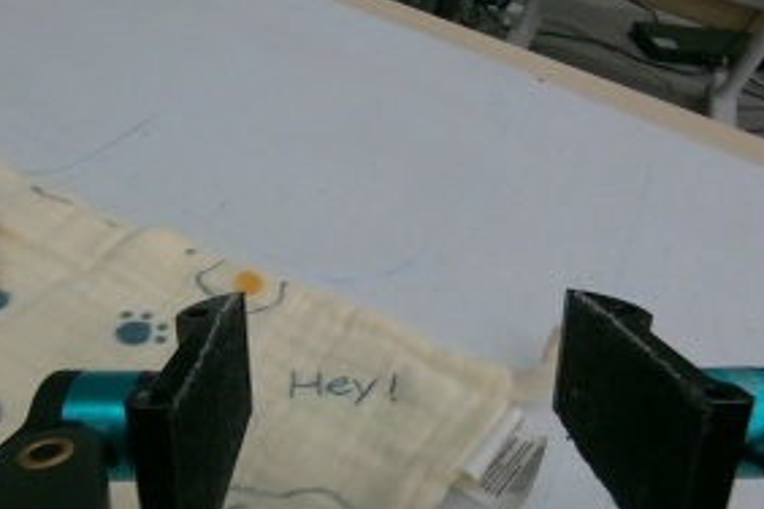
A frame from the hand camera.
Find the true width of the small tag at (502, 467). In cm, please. 1.7 cm
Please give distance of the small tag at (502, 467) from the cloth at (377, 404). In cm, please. 4.1 cm
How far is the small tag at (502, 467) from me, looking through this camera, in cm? 17.3 cm
